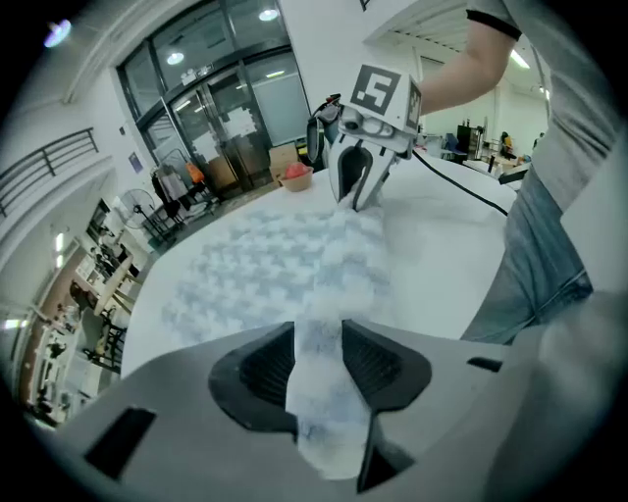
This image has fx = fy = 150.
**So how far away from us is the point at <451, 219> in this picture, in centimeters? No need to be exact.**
22

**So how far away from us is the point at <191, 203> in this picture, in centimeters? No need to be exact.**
315

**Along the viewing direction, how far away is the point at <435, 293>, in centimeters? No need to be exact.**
15

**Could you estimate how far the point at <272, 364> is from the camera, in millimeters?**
75

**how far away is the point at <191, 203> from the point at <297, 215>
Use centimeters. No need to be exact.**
444

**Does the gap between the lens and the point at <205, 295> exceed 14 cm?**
yes

